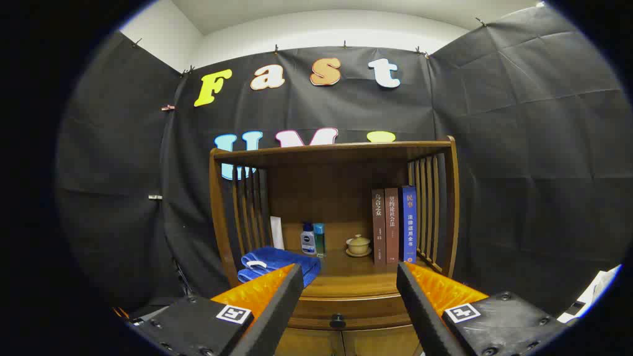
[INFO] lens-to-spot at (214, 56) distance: 1.34 metres
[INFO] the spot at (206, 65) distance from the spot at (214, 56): 0.12 metres
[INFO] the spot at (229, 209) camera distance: 1.08 metres
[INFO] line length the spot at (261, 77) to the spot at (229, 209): 1.01 metres
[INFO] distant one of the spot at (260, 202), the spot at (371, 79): the spot at (371, 79)
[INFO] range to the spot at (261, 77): 1.23 metres
